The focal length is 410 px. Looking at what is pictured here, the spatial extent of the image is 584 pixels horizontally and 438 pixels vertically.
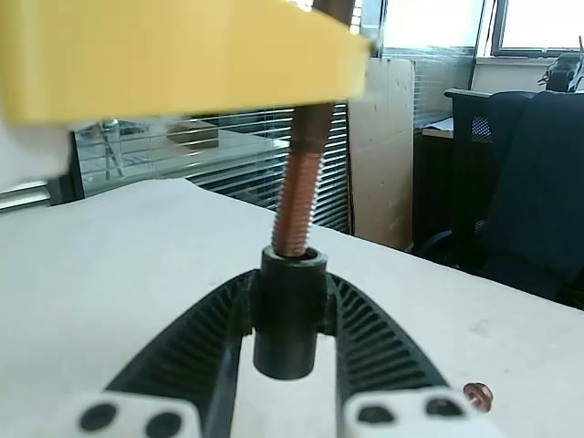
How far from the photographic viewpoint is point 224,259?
1.590 ft

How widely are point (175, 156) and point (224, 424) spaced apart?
2.822 feet

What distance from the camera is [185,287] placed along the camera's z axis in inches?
16.67

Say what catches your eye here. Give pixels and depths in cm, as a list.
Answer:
- short black sleeve [287,314]: 12.2 cm

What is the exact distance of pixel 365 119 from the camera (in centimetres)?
123.9

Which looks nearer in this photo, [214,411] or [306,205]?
[214,411]

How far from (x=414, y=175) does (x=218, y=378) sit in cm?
161.1

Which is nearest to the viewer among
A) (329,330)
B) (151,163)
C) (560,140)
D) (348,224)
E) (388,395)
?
(388,395)

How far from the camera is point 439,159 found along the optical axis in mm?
1611

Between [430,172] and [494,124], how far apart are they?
1.151m

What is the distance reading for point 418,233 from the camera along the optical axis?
1.680m

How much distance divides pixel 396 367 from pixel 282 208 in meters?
0.054

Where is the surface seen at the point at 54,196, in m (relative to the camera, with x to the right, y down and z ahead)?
(-0.392, -0.036, 0.658)

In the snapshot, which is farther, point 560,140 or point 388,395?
point 560,140

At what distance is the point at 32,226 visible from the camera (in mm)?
564

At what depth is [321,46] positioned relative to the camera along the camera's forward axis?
88mm

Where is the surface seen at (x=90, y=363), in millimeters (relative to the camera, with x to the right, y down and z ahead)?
(-160, 110, 316)

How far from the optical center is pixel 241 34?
0.069 meters
